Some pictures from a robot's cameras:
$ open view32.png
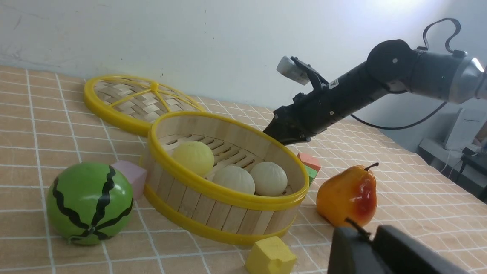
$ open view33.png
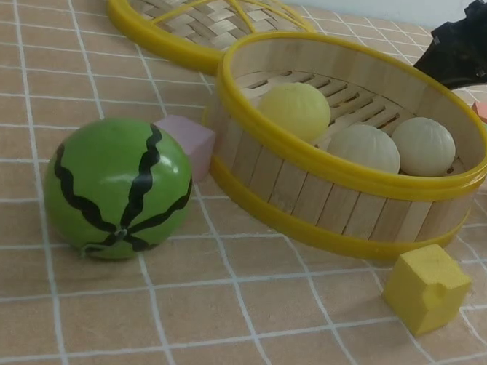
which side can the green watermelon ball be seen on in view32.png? left
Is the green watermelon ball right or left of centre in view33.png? left
